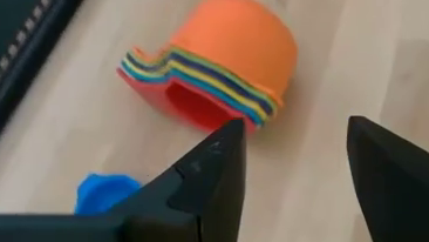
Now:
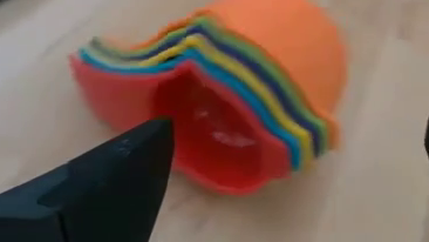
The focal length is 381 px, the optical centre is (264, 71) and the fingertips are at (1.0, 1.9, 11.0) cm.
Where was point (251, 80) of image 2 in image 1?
[214, 82]
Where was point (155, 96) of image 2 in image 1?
[169, 95]
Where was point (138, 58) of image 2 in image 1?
[153, 68]
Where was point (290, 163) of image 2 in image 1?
[252, 123]
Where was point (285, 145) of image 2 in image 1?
[246, 115]
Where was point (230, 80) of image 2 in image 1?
[202, 84]
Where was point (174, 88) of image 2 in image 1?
[178, 87]
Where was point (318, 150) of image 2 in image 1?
[268, 112]
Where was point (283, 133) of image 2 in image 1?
[243, 109]
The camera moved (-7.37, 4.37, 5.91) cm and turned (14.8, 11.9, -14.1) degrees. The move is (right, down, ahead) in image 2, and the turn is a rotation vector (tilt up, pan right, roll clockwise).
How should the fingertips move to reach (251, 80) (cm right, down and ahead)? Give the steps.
In image 1: (214, 82)
Lens distortion: small
Without the rotation = (214, 82) rotated by (-14.8, -11.9, 14.1) degrees = (113, 162)
Shift in x = 113 − 251 = -138 px
Pixels from centre = 113 − 264 = -151 px
Depth = (focal length × move right − pixels from centre × move ahead) ÷ shift = (381 × (-7.37) − (-151) × 5.91) ÷ (-138) = (-2807.97 − (-892.41)) ÷ (-138) = -1915.56 ÷ (-138) = 13.9 cm
Right of the camera = (x − centre x) × depth ÷ focal length = (251 − 264) × 13.9 ÷ 381 = -0.5 cm
Down from the camera = (y − centre y) × depth ÷ focal length = (80 − 71) × 13.9 ÷ 381 = 0.3 cm
Offset = (right, down, depth) − fingertips = (-0.5, 0.3, 13.9) − (1.0, 1.9, 11.0) = (-1.5, -1.6, 2.9) cm
Is that point where the fingertips would close? no
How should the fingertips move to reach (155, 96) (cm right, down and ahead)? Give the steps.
In image 1: (169, 95)
Lens distortion: small
Without the rotation = (169, 95) rotated by (-14.8, -11.9, 14.1) degrees = (56, 165)
Shift in x = 56 − 155 = -99 px
Pixels from centre = 56 − 264 = -208 px
Depth = (focal length × move right − pixels from centre × move ahead) ÷ shift = (381 × (-7.37) − (-208) × 5.91) ÷ (-99) = (-2807.97 − (-1229.28)) ÷ (-99) = -1578.69 ÷ (-99) = 15.9 cm
Right of the camera = (x − centre x) × depth ÷ focal length = (155 − 264) × 15.9 ÷ 381 = -4.5 cm
Down from the camera = (y − centre y) × depth ÷ focal length = (96 − 71) × 15.9 ÷ 381 = 1.0 cm
Offset = (right, down, depth) − fingertips = (-4.5, 1.0, 15.9) − (1.0, 1.9, 11.0) = (-5.5, -0.9, 4.9) cm
Is that point where the fingertips would close? no
